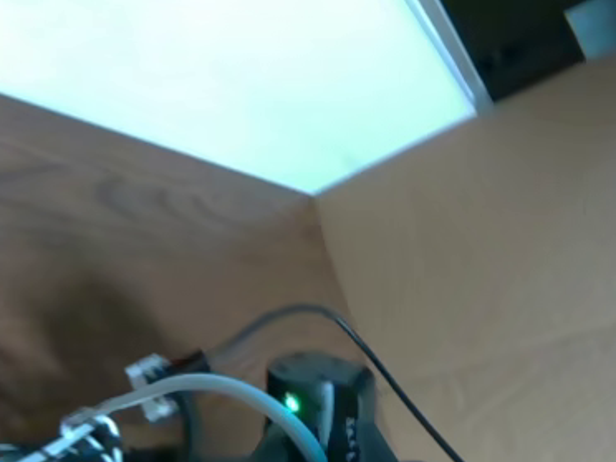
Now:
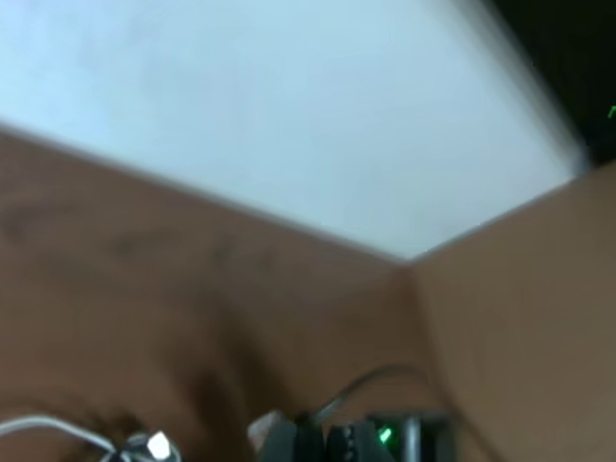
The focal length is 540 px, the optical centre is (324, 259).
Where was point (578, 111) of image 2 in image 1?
[480, 43]
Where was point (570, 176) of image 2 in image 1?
[471, 109]
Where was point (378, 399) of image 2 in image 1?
[280, 340]
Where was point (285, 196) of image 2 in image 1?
[178, 124]
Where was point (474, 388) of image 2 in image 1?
[374, 320]
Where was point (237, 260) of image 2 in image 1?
[125, 196]
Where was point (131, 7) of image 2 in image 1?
out of view
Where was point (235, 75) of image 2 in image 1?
out of view
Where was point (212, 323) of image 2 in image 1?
[99, 267]
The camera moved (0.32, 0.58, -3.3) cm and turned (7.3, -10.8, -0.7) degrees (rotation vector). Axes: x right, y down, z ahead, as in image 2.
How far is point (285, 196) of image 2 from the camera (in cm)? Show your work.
In image 1: (178, 124)
Lens distortion: small
With the camera's turn undone = (178, 124) rotated by (-7.3, 10.8, 0.7) degrees = (286, 197)
Shift in x = 286 - 285 = 1 px, too small to triangulate
Depth: about 75.5 cm
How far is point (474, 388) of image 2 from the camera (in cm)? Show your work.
In image 1: (374, 320)
Lens distortion: small
With the camera's turn undone = (374, 320) rotated by (-7.3, 10.8, 0.7) degrees = (481, 396)
Shift in y = 396 - 388 = 8 px, too small to triangulate
Depth: about 100.9 cm
